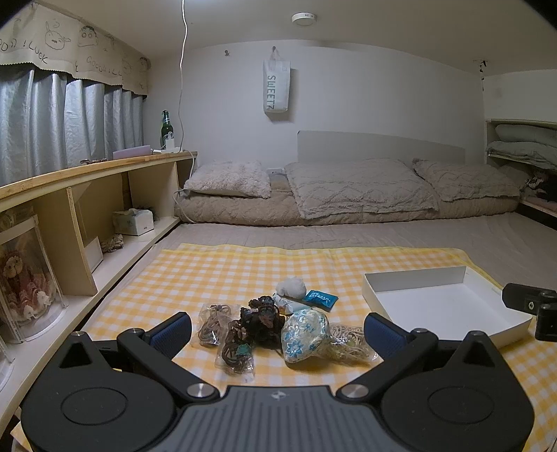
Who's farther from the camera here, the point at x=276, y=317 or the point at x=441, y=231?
The point at x=441, y=231 is further.
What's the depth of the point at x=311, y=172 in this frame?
Somewhere near 126.1 cm.
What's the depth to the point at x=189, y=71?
About 126.2 cm.
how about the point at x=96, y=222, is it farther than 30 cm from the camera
yes
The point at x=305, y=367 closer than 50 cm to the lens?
yes
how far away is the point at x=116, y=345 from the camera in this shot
It's roughly 7.9 cm from the lens.
